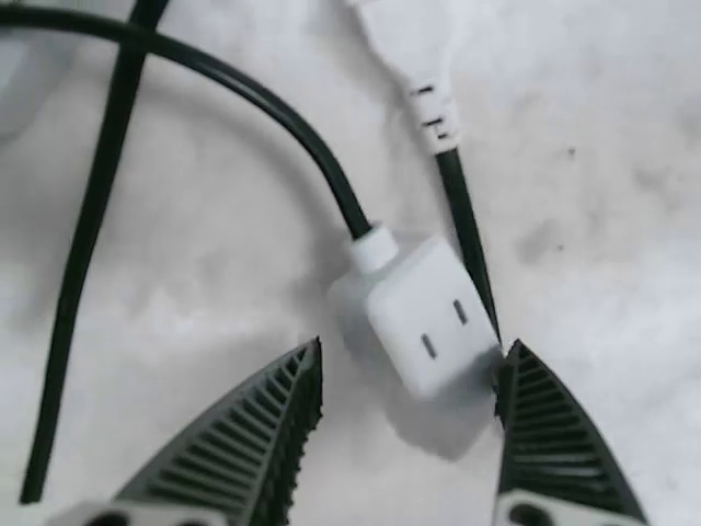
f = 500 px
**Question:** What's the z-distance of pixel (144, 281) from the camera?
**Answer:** It's about 128 mm away.

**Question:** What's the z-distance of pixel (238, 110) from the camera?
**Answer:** It's about 107 mm away.

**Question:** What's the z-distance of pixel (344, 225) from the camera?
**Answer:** It's about 119 mm away.

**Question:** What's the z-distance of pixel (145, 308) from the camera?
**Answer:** It's about 132 mm away.

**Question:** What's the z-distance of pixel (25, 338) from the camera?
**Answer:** It's about 139 mm away.

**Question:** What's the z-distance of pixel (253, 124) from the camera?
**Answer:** It's about 108 mm away.

